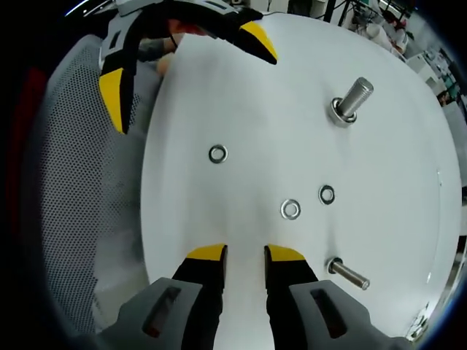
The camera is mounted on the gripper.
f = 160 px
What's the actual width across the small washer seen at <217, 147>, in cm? 1.9 centimetres
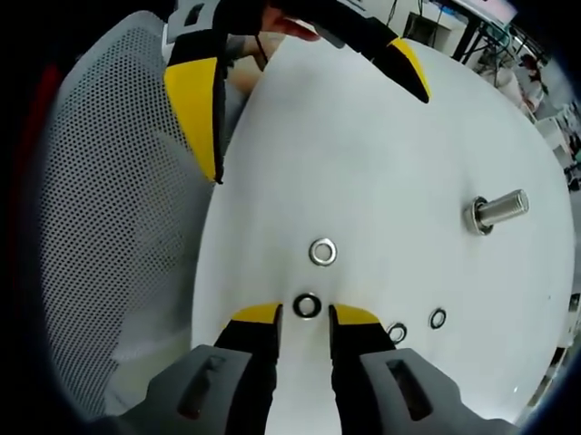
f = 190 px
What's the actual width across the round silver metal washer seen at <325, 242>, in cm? 1.9 centimetres
